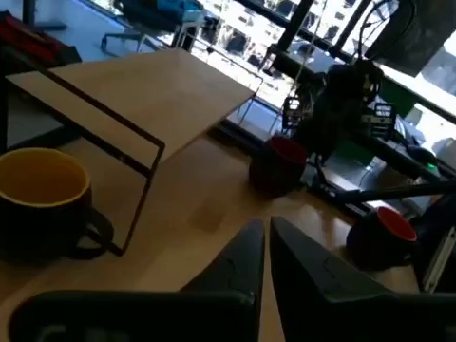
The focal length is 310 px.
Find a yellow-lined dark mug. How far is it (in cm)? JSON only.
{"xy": [37, 214], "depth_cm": 27.8}
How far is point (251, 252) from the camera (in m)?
0.076
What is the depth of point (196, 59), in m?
0.661
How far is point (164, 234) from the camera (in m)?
0.454
